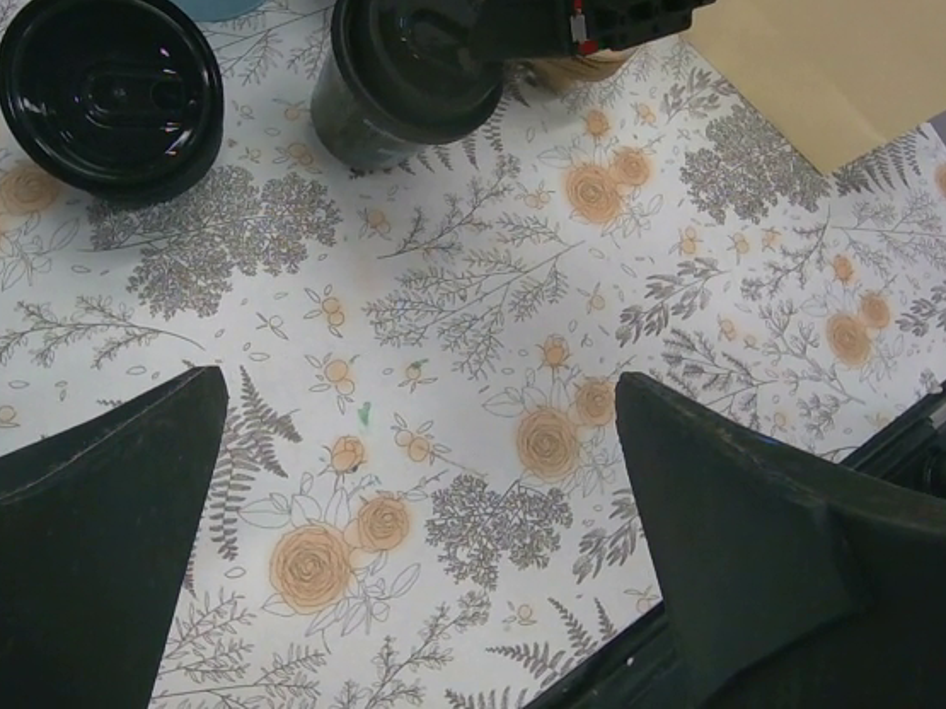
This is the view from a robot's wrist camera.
**Question:** If I rotate the picture 90 degrees clockwise, is the gripper above or below the lid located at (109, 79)?
**Answer:** Below

**Question:** Is the horizontal gap from the lid to the left edge bigger than half the image width?
**Answer:** No

